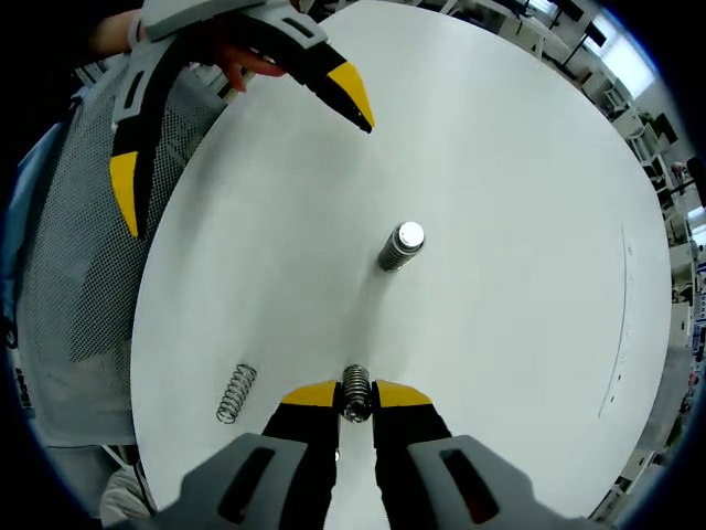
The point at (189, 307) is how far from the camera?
about 154 millimeters

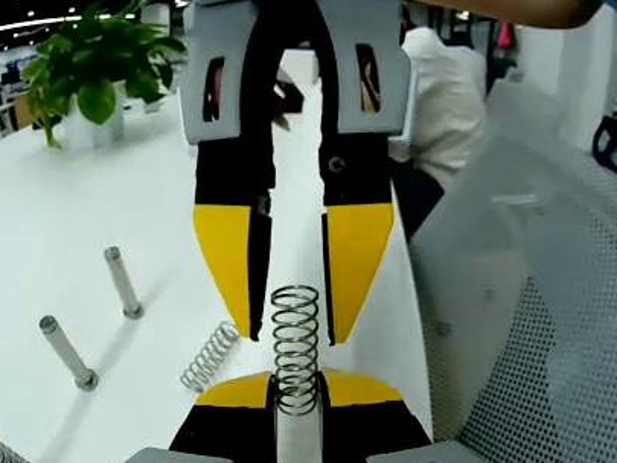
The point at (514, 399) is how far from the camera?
about 151 millimeters

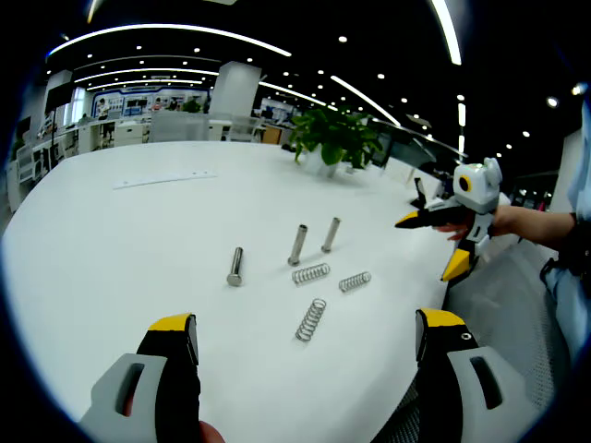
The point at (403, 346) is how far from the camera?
about 179 millimeters

